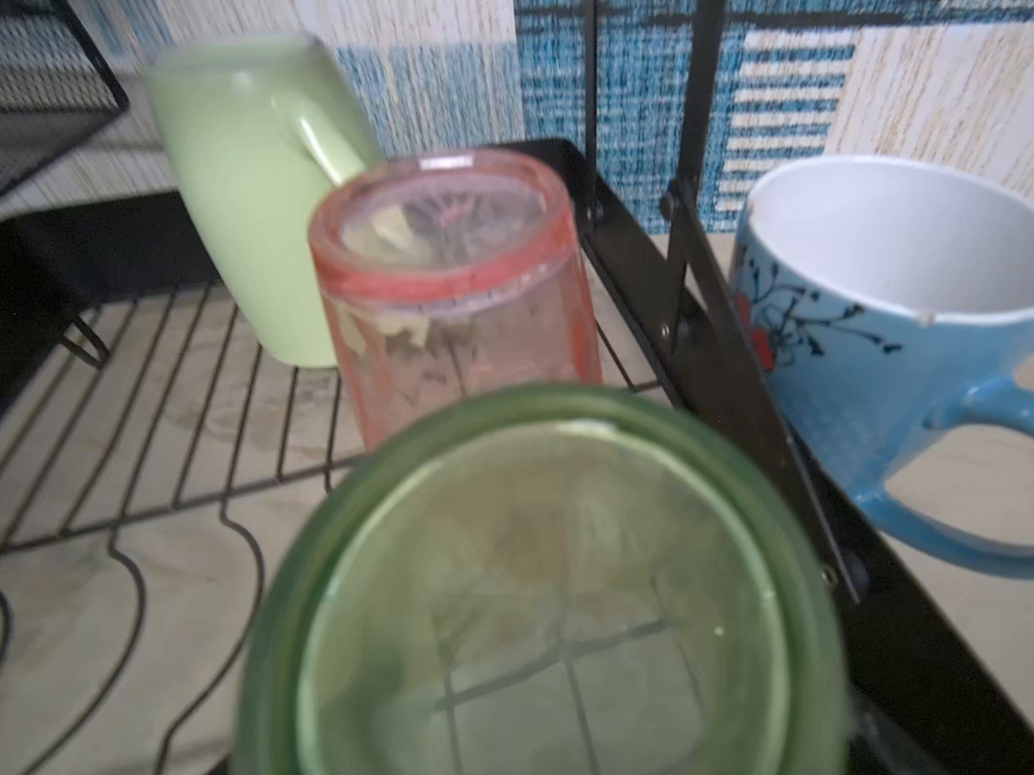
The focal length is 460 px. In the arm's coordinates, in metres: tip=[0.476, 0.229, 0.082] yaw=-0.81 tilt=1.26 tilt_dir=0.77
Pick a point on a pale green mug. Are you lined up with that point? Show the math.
Pale green mug: pixel (268, 135)
Going straight down, the gripper lands at: (583, 748)
Gap right in the picture ~ -0.103 m
Gap up in the picture ~ 0.140 m
Picture right, in the arm's axes = (cos(yaw), sin(yaw)) = (cos(-0.81), sin(-0.81)) = (0.689, -0.724)
Picture up, in the arm's axes = (-sin(yaw), cos(yaw)) = (0.724, 0.689)
Move = gap right * picture right + gap up * picture up = -0.103 * (0.689, -0.724) + 0.140 * (0.724, 0.689) = (0.030, 0.171) m
Target = tip + move = (0.476, 0.229) + (0.030, 0.171) = (0.506, 0.400) m
Distance to move = sqrt(0.030**2 + 0.171**2) = 0.174 m
Lined up (within 0.02 m)? 0.174 >= 0.02, so no
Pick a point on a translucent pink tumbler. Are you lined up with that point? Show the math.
Translucent pink tumbler: pixel (428, 316)
Going straight down, the gripper lands at: (583, 748)
Gap right in the picture ~ -0.031 m
Gap up in the picture ~ 0.053 m
Picture right, in the arm's axes = (cos(yaw), sin(yaw)) = (cos(-0.81), sin(-0.81)) = (0.689, -0.724)
Picture up, in the arm's axes = (-sin(yaw), cos(yaw)) = (0.724, 0.689)
Move = gap right * picture right + gap up * picture up = -0.031 * (0.689, -0.724) + 0.053 * (0.724, 0.689) = (0.017, 0.059) m
Target = tip + move = (0.476, 0.229) + (0.017, 0.059) = (0.493, 0.288) m
Distance to move = sqrt(0.017**2 + 0.059**2) = 0.061 m
Lined up (within 0.02 m)? 0.061 >= 0.02, so no
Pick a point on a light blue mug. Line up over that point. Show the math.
Light blue mug: pixel (905, 276)
Going straight down, the gripper lands at: (583, 748)
Gap right in the picture ~ 0.115 m
Gap up in the picture ~ 0.113 m
Picture right, in the arm's axes = (cos(yaw), sin(yaw)) = (cos(-0.81), sin(-0.81)) = (0.689, -0.724)
Picture up, in the arm's axes = (-sin(yaw), cos(yaw)) = (0.724, 0.689)
Move = gap right * picture right + gap up * picture up = 0.115 * (0.689, -0.724) + 0.113 * (0.724, 0.689) = (0.161, -0.005) m
Target = tip + move = (0.476, 0.229) + (0.161, -0.005) = (0.637, 0.224) m
Distance to move = sqrt(0.161**2 + (-0.005)**2) = 0.161 m
Lined up before the move (within 0.02 m)? 0.161 >= 0.02, so no
